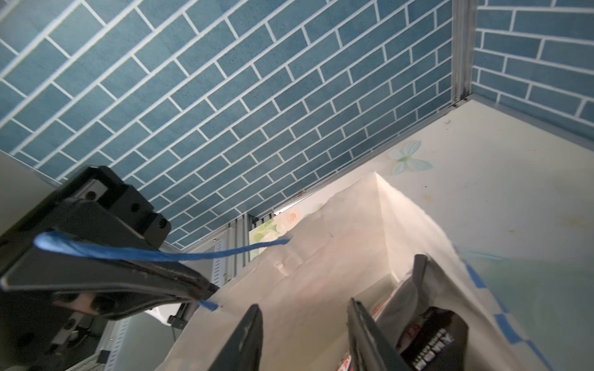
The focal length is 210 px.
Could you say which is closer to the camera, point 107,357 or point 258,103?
point 258,103

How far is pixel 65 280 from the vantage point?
90 millimetres

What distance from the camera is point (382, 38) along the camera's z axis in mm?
466

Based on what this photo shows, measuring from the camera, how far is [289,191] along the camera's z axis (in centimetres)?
67.7

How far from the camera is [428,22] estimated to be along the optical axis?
466 millimetres

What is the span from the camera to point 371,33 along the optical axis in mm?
456

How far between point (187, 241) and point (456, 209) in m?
0.770

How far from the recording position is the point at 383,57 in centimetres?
49.2

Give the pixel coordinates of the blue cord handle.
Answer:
[144,254]

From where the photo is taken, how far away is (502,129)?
45.0 centimetres

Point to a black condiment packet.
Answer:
(433,337)

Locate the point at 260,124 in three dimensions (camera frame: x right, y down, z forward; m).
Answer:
(-0.098, -0.159, 0.524)

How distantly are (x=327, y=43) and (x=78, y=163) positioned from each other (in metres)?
0.627

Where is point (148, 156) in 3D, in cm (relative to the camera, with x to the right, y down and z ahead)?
(-37.4, -8.2, 51.2)

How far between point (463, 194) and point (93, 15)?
0.729 meters

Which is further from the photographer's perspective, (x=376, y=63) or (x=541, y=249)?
(x=376, y=63)

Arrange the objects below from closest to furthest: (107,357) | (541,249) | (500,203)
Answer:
(541,249) < (500,203) < (107,357)

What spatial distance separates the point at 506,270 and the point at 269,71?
0.543 meters

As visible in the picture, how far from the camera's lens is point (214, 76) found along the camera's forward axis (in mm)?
441
